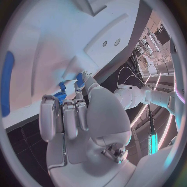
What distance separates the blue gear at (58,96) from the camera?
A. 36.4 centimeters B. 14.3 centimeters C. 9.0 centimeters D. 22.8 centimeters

B.

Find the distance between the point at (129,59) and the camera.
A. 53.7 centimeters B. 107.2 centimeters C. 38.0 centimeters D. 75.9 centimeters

A.

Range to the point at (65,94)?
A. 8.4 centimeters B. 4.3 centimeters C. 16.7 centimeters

C.

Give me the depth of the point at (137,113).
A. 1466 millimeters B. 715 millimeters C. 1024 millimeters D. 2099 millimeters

C.

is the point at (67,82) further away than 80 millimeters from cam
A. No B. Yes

B.

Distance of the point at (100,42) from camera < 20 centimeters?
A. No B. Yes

B.

